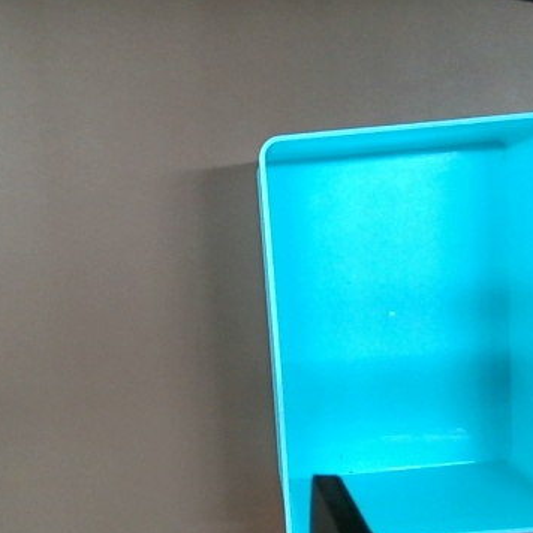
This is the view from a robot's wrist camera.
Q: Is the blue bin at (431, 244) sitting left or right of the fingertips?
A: right
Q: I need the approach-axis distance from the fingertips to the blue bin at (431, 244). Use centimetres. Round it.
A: Approximately 36 cm.
